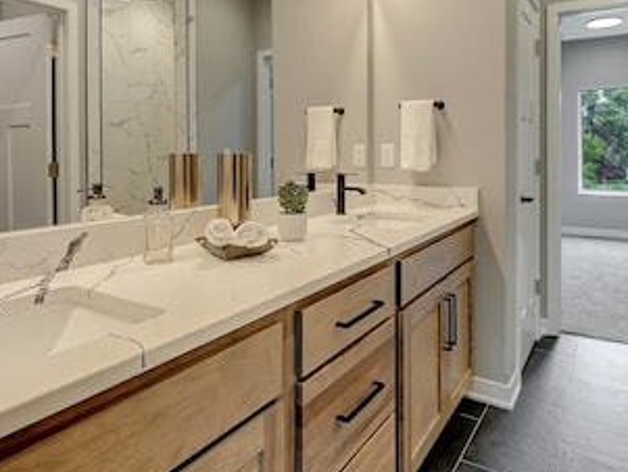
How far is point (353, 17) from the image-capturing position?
7.31ft

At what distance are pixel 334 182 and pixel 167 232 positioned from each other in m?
1.05

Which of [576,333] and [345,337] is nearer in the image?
[345,337]

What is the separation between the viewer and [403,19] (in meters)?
2.25

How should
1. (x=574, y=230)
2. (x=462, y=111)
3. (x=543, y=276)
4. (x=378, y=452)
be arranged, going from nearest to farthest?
1. (x=378, y=452)
2. (x=462, y=111)
3. (x=543, y=276)
4. (x=574, y=230)

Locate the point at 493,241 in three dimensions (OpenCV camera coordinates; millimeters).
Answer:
(810, 7, 2191)

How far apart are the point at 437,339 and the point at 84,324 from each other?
1247 millimetres

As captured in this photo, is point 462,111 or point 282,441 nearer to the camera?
point 282,441

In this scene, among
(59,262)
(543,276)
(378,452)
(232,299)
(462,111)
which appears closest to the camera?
(232,299)

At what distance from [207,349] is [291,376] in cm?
26

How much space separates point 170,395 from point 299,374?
1.17 feet

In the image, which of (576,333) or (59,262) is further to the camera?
(576,333)

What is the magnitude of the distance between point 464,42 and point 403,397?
4.98 feet

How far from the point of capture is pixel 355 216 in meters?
2.18

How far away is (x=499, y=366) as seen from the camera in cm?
225

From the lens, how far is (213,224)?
1338 mm

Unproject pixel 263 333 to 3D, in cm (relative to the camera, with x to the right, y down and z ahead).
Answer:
(-9, 18, 96)

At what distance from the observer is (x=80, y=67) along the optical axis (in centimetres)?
118

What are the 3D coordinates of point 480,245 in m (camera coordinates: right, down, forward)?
(0.76, 0.03, 2.22)

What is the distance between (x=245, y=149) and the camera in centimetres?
174

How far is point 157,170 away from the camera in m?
1.41

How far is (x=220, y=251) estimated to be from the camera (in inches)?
52.4

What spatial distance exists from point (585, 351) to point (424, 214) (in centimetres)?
147
